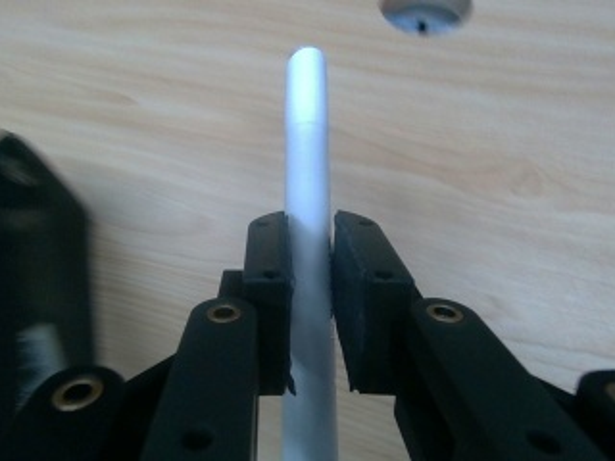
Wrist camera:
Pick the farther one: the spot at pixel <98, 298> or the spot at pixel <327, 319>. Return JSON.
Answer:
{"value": "spot at pixel <98, 298>"}
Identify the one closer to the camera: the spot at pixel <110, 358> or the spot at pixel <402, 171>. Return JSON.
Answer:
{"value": "spot at pixel <110, 358>"}
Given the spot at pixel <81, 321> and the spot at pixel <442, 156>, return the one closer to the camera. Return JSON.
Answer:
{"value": "spot at pixel <81, 321>"}
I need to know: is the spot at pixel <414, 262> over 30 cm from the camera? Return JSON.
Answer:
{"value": false}
